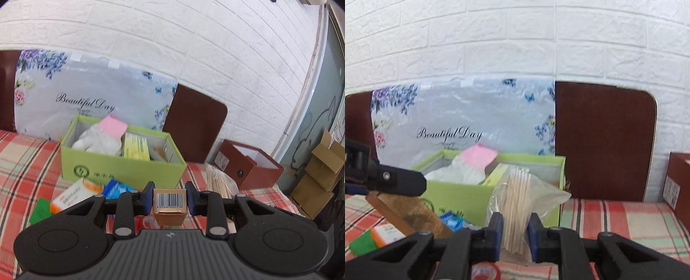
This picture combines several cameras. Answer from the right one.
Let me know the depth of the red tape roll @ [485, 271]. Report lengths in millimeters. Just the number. 258
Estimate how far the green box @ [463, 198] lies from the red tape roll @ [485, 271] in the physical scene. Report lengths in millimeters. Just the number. 129
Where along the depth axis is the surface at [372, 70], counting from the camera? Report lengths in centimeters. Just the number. 55.8
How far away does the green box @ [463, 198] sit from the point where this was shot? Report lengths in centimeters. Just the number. 35.4
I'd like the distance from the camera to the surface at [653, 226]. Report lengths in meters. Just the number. 0.346
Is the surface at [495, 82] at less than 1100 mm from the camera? Yes
